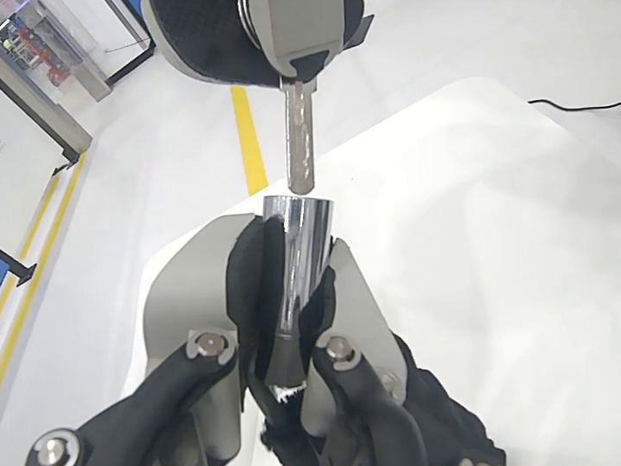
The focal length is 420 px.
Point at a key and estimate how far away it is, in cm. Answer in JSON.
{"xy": [301, 148], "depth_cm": 11.2}
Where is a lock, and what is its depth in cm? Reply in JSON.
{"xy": [301, 236], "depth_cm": 10.8}
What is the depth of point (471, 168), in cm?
46.6
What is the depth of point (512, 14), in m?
1.654
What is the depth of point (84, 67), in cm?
453.5
